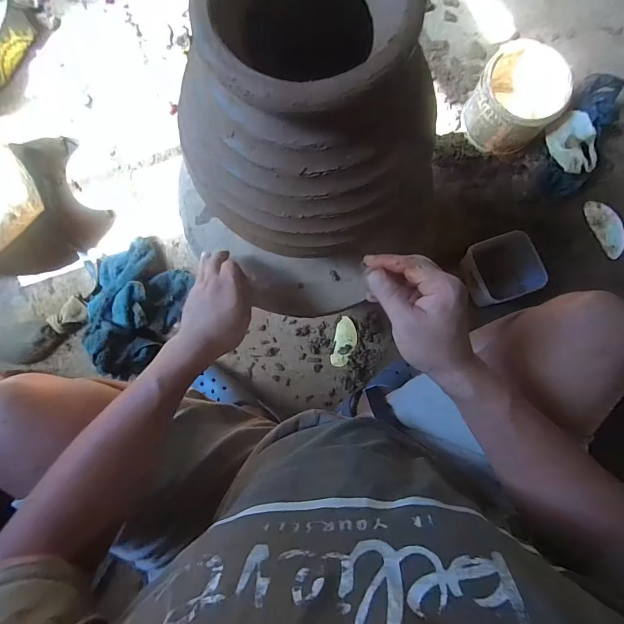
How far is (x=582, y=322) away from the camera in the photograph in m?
0.459

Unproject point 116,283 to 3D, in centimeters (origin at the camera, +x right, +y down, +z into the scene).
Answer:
(-41.4, -6.0, 79.0)

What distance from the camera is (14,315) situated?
83.0 centimetres

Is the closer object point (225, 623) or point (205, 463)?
point (225, 623)

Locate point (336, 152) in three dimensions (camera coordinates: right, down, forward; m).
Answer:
(0.021, -0.136, 0.318)

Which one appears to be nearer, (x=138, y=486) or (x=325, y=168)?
(x=325, y=168)

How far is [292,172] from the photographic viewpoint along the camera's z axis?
1.092ft

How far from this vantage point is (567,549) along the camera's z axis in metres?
0.290

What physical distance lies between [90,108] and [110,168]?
6.74 inches

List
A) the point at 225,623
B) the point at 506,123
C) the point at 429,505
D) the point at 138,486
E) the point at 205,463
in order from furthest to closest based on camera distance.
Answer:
the point at 506,123 → the point at 205,463 → the point at 138,486 → the point at 429,505 → the point at 225,623

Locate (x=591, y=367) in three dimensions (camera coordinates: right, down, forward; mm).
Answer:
(335, 66, 448)

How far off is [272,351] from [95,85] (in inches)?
30.79

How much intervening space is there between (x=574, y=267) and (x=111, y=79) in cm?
118.7

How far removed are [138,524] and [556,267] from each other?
93.3 centimetres

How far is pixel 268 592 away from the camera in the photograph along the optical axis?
212 mm

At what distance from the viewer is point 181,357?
1.343 feet

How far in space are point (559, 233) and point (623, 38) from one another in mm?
533

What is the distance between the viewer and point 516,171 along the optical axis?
0.846 m

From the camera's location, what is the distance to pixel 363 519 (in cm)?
27.8

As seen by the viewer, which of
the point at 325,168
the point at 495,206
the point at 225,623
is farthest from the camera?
the point at 495,206

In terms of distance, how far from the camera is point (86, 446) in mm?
361

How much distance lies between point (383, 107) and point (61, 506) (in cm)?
43.5

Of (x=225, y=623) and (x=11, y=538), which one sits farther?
(x=11, y=538)
